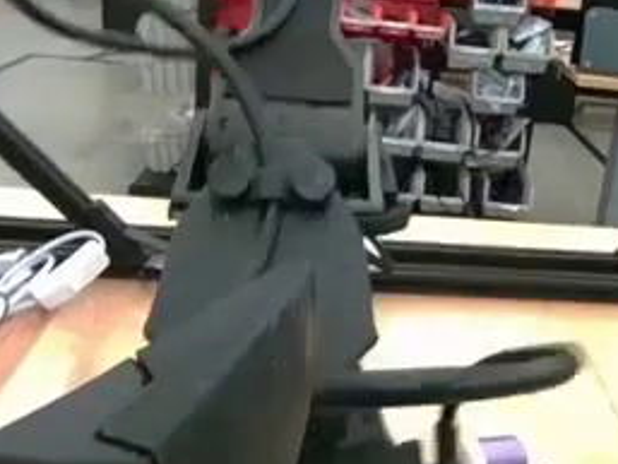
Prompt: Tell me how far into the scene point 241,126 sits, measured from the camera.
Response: roughly 30.0 centimeters

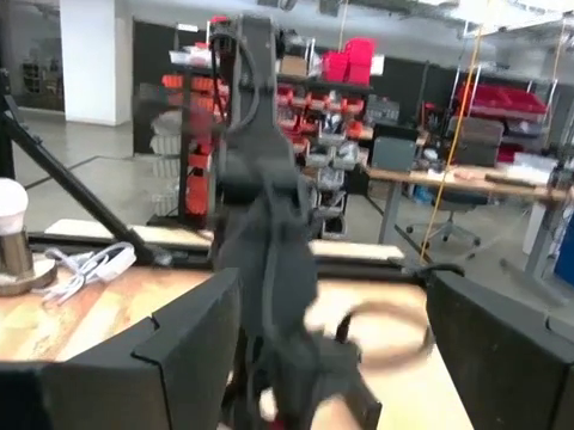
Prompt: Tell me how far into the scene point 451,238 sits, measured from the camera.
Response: roughly 356.7 centimeters

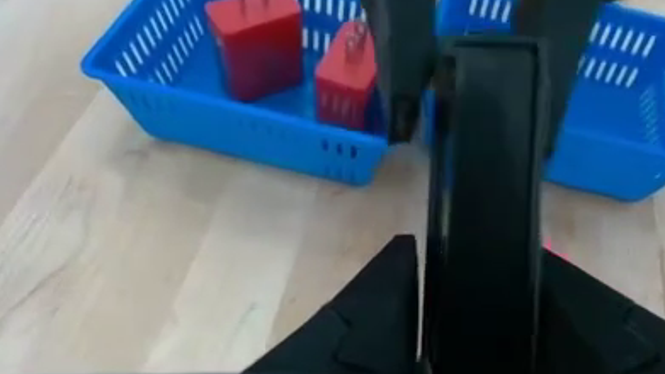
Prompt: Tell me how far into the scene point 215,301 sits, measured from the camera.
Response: roughly 26.5 centimeters

